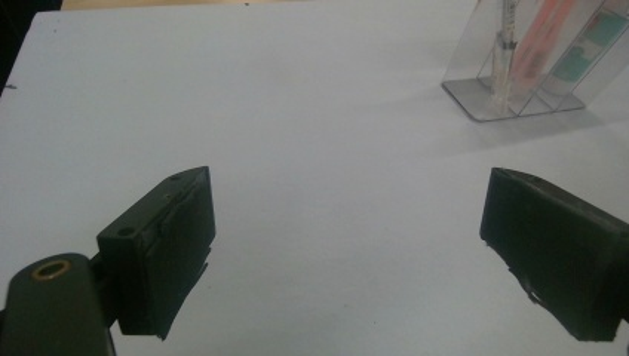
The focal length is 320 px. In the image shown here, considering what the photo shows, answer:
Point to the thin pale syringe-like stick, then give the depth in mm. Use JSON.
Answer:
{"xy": [505, 51], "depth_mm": 244}

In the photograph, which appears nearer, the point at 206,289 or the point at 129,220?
the point at 129,220

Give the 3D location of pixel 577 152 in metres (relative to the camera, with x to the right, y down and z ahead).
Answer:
(0.209, -0.021, 0.254)

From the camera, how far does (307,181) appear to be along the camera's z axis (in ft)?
0.68

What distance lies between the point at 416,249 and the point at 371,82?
0.16 m

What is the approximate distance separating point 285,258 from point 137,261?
0.12 metres

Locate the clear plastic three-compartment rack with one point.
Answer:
[518,89]

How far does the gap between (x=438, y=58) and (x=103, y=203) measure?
0.32 m

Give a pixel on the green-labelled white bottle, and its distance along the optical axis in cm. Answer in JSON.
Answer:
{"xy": [591, 45], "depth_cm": 22.8}

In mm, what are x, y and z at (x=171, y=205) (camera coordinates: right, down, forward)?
(-33, 6, 74)

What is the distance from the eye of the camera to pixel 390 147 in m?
0.24

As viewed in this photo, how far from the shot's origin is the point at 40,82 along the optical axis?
24.2cm

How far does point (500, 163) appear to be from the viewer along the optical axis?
23.6cm

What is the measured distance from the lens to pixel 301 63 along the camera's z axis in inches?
11.65

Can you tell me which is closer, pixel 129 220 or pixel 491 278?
pixel 129 220

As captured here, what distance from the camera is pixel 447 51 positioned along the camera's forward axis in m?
0.34

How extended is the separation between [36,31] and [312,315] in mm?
338

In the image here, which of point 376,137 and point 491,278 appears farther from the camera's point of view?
point 376,137

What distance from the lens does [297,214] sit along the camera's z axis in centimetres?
19.1

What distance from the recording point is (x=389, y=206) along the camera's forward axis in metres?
0.20

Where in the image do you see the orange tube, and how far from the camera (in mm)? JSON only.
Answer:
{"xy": [546, 37], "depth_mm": 219}
